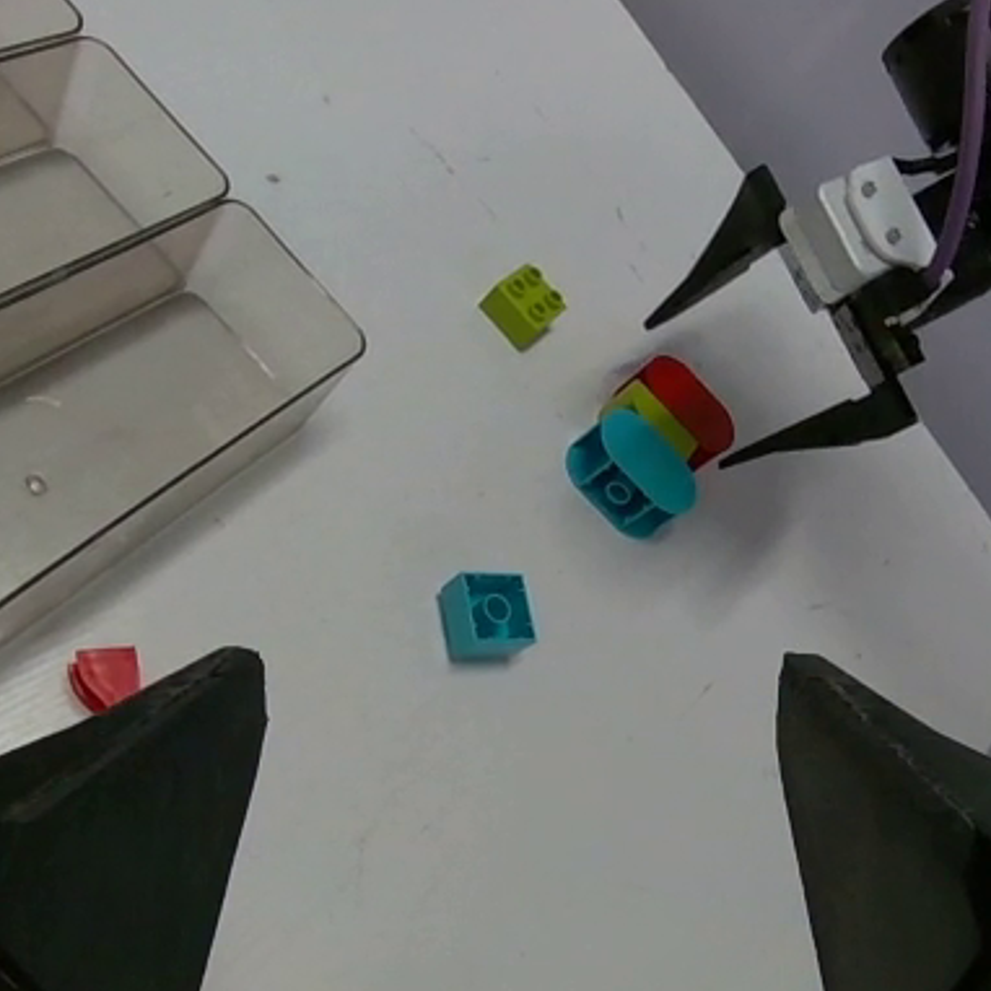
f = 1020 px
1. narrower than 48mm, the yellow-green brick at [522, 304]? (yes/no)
Yes.
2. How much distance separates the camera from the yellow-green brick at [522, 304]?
523mm from the camera.
